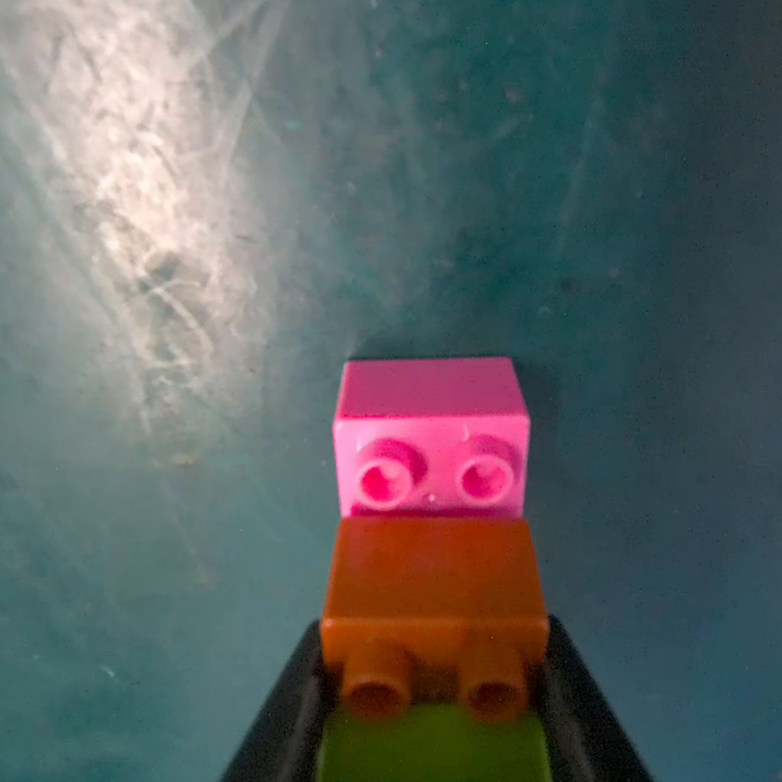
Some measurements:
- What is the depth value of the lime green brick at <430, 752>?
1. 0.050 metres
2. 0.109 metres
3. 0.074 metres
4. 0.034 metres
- 3
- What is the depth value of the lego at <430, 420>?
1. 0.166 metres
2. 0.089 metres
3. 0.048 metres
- 2
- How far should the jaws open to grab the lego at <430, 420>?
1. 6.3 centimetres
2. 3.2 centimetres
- 2
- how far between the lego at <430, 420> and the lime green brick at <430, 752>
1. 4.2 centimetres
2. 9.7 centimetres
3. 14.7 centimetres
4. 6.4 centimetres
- 1
